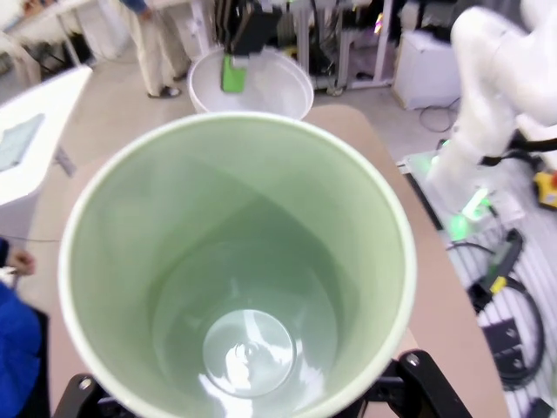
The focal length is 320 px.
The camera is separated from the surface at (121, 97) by 87.7 inches.
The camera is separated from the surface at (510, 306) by 18.9 inches.
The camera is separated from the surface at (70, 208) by 19.5 inches.
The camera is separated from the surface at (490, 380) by 11.7 inches.
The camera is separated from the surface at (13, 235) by 59.6 inches.
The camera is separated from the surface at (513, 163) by 26.7 inches.
